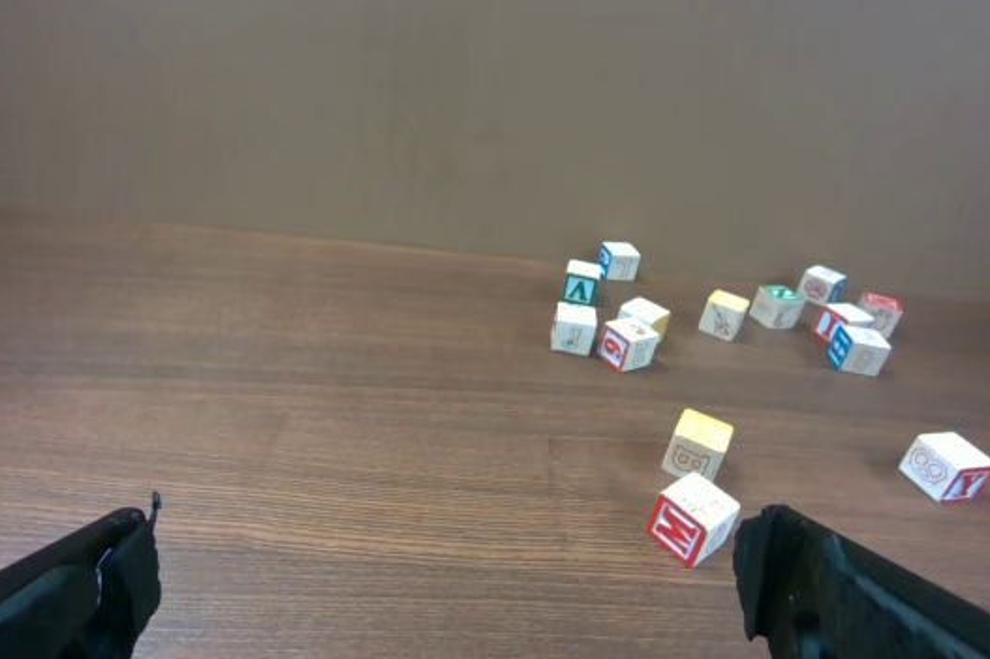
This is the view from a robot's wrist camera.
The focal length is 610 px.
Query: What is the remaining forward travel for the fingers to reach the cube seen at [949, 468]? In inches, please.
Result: It's 8.6 in.
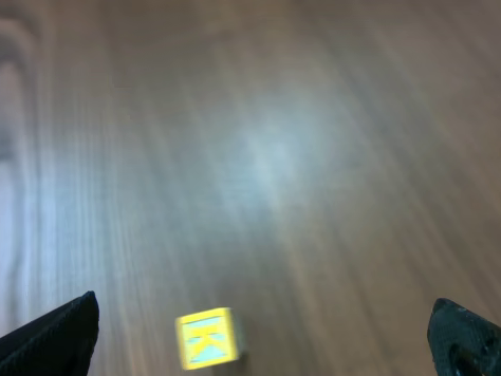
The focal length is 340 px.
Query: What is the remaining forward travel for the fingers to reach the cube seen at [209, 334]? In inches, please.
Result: It's 2.9 in.
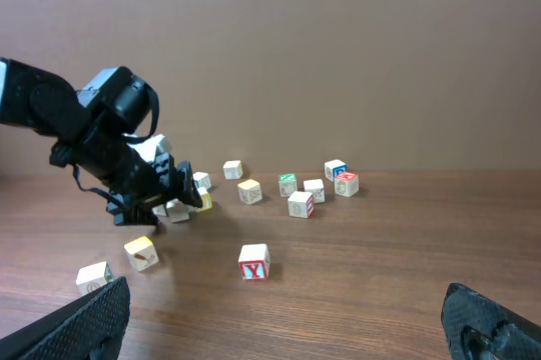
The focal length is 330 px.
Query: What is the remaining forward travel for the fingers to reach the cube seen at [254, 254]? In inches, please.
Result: It's 9.4 in.
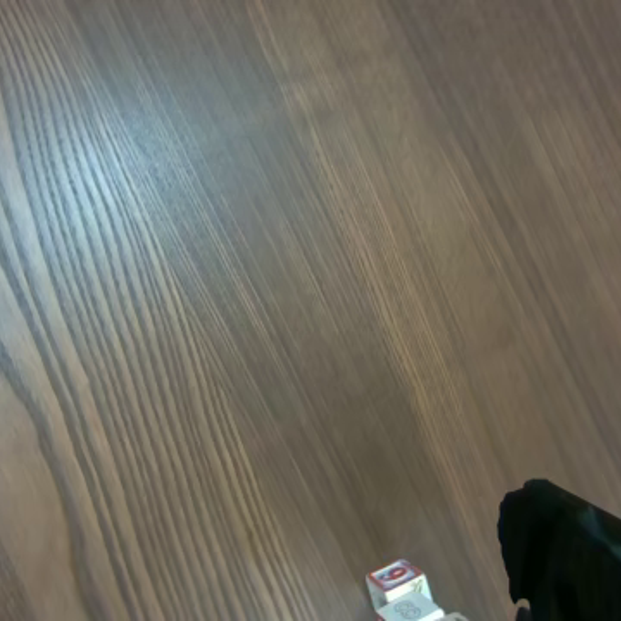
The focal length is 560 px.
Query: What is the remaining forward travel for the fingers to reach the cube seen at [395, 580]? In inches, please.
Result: It's 6.8 in.
